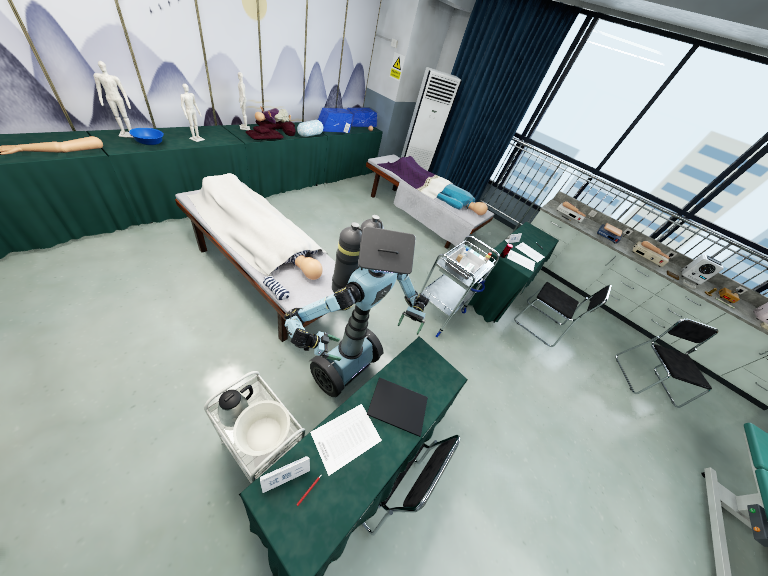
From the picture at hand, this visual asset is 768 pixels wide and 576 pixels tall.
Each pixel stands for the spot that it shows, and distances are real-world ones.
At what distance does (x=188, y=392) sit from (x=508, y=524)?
2.50m

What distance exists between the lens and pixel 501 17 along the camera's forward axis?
3.89 metres

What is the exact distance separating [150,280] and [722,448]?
601.1cm

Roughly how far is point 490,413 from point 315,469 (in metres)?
1.82

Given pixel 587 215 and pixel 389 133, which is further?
pixel 389 133

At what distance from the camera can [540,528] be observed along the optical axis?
198.7 cm

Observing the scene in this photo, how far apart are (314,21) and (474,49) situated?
2400 mm

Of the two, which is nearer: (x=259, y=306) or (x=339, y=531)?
(x=339, y=531)

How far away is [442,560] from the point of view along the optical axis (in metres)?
1.74

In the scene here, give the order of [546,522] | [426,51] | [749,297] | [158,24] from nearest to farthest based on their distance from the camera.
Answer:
[546,522]
[158,24]
[749,297]
[426,51]

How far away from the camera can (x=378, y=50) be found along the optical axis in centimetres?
444.3

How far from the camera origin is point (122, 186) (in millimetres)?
2694

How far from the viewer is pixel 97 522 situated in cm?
149.8

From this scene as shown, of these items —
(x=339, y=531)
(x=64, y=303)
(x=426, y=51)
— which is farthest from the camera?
(x=426, y=51)

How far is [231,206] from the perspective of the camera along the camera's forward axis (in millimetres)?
2556

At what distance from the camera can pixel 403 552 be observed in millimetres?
1718

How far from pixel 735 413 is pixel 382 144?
6.22 metres

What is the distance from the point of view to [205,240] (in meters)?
3.12

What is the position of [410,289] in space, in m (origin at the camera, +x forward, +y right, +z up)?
(1.902, 0.183, -0.010)

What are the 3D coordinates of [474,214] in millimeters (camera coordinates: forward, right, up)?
(4004, 1314, 1067)

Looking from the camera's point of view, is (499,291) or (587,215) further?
(587,215)

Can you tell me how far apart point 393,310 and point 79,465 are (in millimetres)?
2530

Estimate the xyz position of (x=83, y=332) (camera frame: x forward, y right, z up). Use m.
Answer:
(2.141, -2.332, -0.345)
